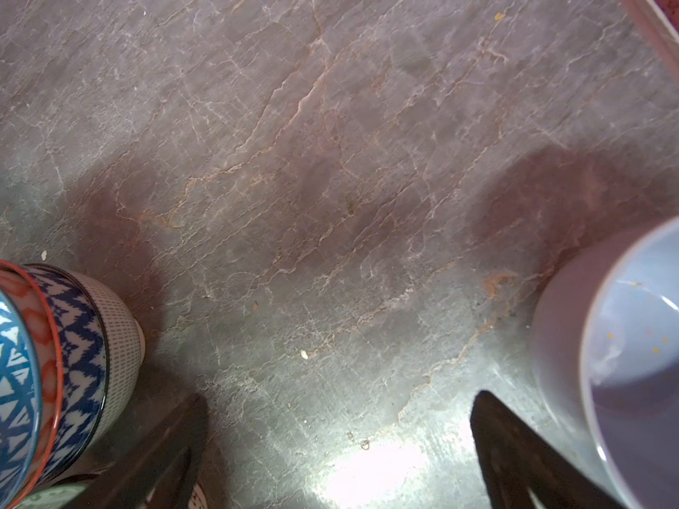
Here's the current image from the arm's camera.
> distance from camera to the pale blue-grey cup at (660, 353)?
15 centimetres
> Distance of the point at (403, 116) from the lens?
19 centimetres
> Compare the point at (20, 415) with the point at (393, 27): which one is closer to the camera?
the point at (20, 415)
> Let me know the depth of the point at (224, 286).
21 centimetres
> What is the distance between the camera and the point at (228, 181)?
21 centimetres
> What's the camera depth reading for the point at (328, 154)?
20 centimetres
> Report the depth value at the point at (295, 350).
19 centimetres
